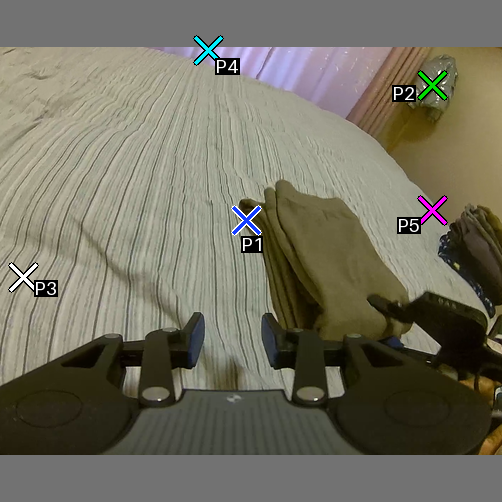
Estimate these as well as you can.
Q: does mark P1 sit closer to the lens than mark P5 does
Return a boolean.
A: true
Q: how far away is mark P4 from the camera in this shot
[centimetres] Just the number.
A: 139.7
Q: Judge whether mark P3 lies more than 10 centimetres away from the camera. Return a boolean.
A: true
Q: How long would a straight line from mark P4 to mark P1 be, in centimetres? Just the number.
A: 171.3
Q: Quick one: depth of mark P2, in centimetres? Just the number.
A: 143.1
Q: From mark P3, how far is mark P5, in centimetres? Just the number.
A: 136.3
